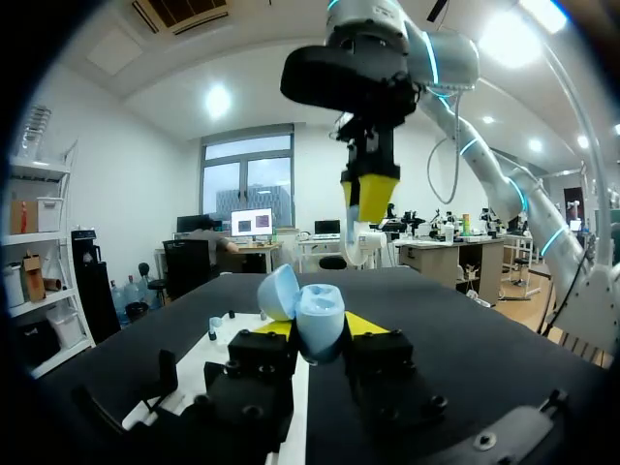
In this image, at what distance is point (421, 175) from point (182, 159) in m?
3.666

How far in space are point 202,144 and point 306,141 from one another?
1.768 m

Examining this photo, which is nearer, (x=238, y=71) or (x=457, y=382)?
(x=457, y=382)

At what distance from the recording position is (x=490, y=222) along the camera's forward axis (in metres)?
1.409

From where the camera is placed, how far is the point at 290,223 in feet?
9.648

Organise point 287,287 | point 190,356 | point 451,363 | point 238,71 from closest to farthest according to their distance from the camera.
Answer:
1. point 287,287
2. point 451,363
3. point 190,356
4. point 238,71

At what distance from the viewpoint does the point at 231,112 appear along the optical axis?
2.161m

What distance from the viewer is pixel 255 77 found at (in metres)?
1.573

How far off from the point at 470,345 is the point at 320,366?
0.196m

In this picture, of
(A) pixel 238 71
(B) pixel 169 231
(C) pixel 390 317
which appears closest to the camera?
(C) pixel 390 317

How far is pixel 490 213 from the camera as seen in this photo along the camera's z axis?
55.04 inches

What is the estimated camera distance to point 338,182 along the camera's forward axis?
2778mm

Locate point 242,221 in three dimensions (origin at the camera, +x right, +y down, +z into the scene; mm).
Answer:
(-963, -195, 2440)

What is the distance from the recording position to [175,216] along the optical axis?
7.994 ft

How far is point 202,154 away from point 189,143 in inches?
12.99

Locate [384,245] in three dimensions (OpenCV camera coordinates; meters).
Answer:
(0.393, 0.053, 1.194)

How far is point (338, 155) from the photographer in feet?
9.059

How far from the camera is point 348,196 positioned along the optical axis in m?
0.185

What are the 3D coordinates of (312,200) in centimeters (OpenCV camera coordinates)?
(-9.4, -51.3, 281.3)

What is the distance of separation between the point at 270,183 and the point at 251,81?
1.563m

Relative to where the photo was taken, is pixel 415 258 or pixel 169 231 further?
pixel 169 231

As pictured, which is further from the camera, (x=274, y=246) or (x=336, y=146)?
(x=336, y=146)

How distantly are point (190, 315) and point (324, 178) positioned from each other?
267.7cm
